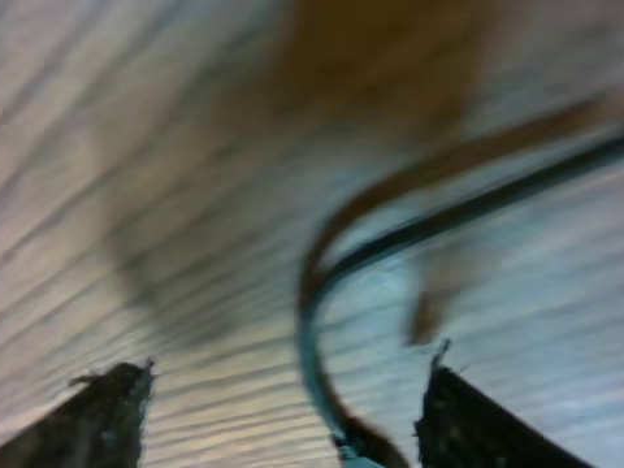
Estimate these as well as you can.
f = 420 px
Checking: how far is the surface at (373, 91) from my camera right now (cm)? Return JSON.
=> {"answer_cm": 7.1}
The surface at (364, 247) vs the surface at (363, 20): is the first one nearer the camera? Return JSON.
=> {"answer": false}
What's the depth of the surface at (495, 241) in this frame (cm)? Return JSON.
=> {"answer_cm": 8.7}
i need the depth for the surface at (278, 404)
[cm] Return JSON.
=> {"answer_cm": 12.5}
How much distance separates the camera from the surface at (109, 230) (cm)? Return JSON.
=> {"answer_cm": 9.2}
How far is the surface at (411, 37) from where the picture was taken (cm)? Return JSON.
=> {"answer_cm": 6.6}
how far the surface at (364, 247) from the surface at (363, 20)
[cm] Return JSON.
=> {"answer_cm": 4.4}
